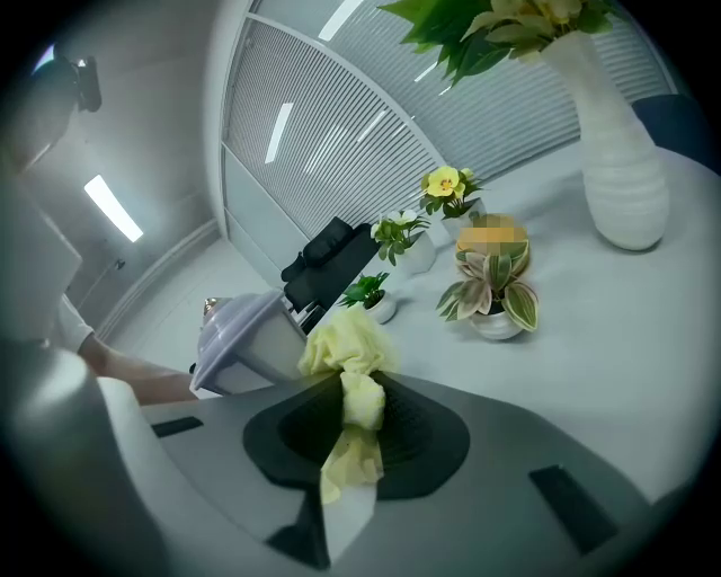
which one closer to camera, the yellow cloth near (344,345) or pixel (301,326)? Pretty sure it's the yellow cloth near (344,345).
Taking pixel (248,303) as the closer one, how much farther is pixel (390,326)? Depth difference is 20.4 centimeters.
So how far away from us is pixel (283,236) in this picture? Approximately 160.1 centimeters.
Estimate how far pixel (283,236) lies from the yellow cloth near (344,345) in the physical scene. Roughly 176.0 centimeters in a straight line.
